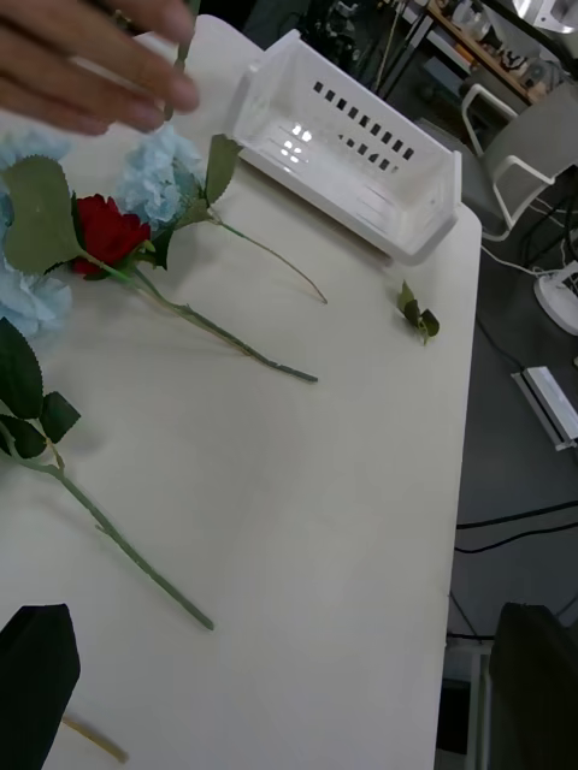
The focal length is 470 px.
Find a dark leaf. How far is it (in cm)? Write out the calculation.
Position in the image: (21, 378)
Opposite edges: (21, 336), (21, 416)
Span in pixels = 416 - 336 = 80 px
Actual span ≈ 5.9 cm
Distance = focal length * actual span / span in pixels = 470 * 5.9 / 80 = 34.7 cm
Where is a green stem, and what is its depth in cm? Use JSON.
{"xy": [102, 522], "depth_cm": 36.2}
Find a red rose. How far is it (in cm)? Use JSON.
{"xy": [105, 234], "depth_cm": 44.4}
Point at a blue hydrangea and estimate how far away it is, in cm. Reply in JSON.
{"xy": [159, 181], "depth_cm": 48.7}
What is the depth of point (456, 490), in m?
0.56
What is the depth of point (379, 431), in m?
0.56
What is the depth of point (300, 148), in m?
0.83
